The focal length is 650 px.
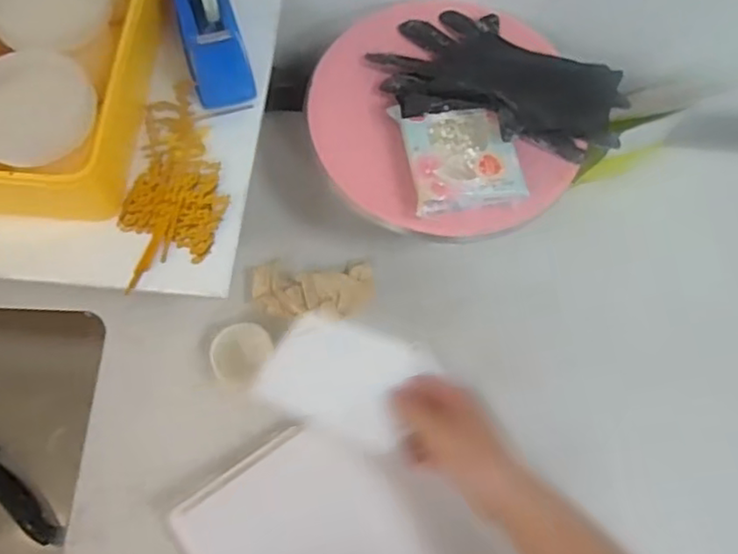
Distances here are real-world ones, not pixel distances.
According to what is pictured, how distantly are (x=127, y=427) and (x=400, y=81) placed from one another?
18.05 inches

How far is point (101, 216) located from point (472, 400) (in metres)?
0.374

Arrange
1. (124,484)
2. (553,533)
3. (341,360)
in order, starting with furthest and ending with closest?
(124,484), (341,360), (553,533)

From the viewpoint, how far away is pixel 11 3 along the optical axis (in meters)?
0.562

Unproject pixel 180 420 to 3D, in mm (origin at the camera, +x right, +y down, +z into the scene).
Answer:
(-198, 150, 678)

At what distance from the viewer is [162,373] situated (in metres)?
0.691

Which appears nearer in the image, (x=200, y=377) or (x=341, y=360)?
(x=341, y=360)

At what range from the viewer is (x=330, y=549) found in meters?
0.563

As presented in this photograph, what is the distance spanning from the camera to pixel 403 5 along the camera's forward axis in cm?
75.0

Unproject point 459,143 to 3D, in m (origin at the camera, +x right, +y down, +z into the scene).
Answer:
(0.089, -0.132, 0.638)

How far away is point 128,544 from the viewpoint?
63.3cm

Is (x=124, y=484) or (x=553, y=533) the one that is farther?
(x=124, y=484)

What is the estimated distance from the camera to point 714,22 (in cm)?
94.2

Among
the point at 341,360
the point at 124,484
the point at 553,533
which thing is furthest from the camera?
the point at 124,484

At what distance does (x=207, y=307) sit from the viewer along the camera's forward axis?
28.02 inches

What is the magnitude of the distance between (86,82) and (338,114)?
0.242m

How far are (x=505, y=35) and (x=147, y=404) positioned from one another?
1.848 ft

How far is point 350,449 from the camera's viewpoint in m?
0.577

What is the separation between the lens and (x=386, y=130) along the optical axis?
667mm

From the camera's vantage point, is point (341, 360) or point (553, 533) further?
point (341, 360)

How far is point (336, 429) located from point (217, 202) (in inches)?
9.41

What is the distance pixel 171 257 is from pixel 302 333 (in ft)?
0.466

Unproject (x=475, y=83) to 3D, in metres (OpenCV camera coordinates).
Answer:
(0.108, -0.197, 0.660)
